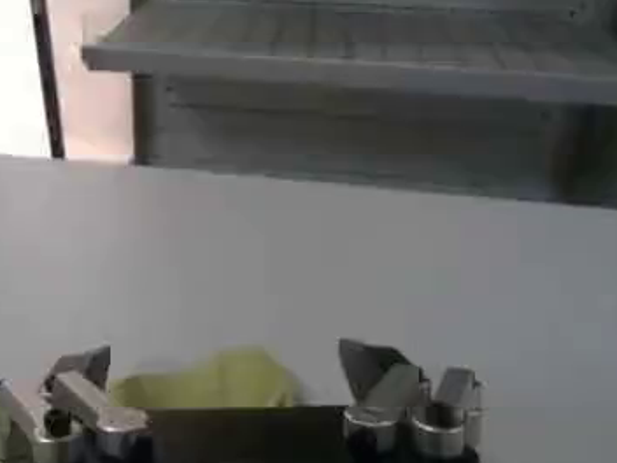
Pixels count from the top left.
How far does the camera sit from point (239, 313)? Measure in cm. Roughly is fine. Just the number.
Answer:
27
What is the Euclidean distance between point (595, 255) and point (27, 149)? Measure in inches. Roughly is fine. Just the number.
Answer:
65
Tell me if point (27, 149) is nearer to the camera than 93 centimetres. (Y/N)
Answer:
N.
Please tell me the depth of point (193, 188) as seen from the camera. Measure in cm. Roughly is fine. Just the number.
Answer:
37
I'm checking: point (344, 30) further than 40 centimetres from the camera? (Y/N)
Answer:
Y.
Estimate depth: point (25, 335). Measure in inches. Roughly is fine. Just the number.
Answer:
9
